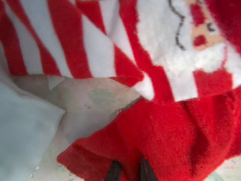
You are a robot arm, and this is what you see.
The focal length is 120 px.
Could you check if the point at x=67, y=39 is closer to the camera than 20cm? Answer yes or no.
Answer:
Yes
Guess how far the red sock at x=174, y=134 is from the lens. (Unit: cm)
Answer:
8.7cm
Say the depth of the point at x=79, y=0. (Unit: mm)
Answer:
77mm
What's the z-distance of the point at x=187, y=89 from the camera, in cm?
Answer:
6.7cm
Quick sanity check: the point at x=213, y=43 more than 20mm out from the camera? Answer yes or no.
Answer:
Yes
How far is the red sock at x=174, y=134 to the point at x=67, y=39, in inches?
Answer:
3.7in
